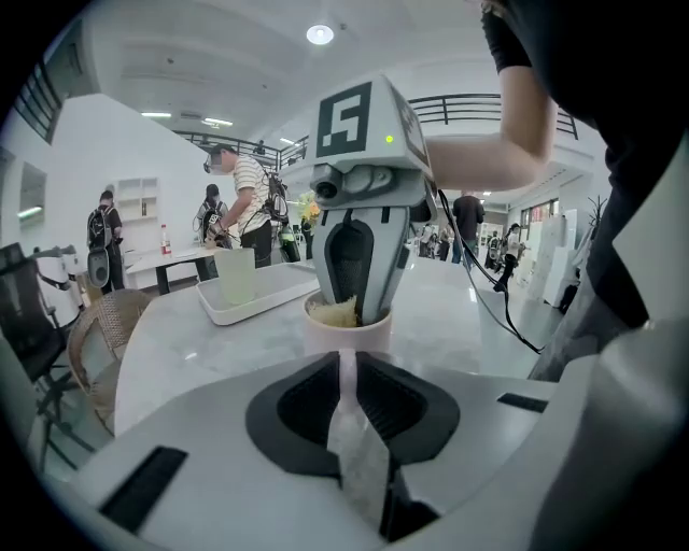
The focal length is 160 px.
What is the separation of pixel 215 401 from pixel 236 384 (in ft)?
0.102

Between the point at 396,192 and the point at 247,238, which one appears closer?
the point at 396,192

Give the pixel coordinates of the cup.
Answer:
(347, 334)

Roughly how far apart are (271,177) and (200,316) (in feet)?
4.170

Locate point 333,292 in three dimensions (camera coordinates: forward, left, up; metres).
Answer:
(0.143, 0.011, -0.016)

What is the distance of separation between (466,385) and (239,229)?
4.592 ft

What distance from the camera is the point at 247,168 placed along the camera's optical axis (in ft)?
3.182

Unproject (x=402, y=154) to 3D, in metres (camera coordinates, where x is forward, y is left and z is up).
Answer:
(0.079, -0.033, 0.070)

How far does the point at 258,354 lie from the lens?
19.1 centimetres

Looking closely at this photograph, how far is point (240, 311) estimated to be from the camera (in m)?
0.254

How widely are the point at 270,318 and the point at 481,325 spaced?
0.402 meters

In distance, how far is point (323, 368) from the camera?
84 millimetres

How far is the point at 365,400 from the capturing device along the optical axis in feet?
0.290

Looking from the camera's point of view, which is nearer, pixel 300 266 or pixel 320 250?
pixel 320 250

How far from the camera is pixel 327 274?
0.483 feet

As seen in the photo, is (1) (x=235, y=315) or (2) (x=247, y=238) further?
(2) (x=247, y=238)

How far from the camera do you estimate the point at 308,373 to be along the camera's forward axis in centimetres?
7.4

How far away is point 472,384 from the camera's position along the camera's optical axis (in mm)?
132
